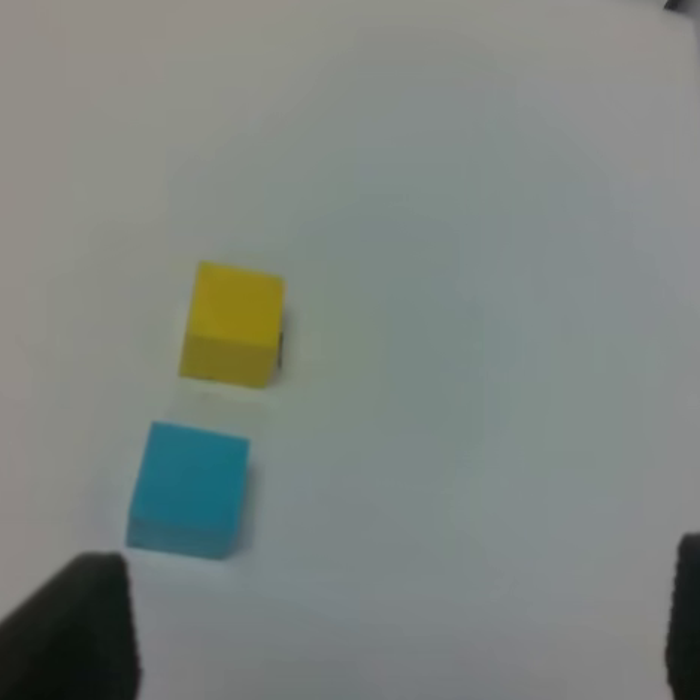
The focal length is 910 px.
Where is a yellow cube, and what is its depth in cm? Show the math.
Pixel: (232, 336)
Endpoints: (225, 380), (245, 270)
Span in pixels = sqrt((245 - 225)^2 + (380 - 270)^2) = 112 px
Actual span ≈ 5.0 cm
Distance from the camera = focal length * actual span / span in pixels = 910 * 5.0 / 112 = 40.6 cm
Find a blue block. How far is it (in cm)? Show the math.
Pixel: (191, 478)
Endpoints: (178, 553), (201, 430)
Span in pixels = sqrt((201 - 178)^2 + (553 - 430)^2) = 125 px
Actual span ≈ 5.0 cm
Distance from the camera = focal length * actual span / span in pixels = 910 * 5.0 / 125 = 36.4 cm
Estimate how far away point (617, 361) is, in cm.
49.0
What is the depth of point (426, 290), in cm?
47.9
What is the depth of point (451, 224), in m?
0.51
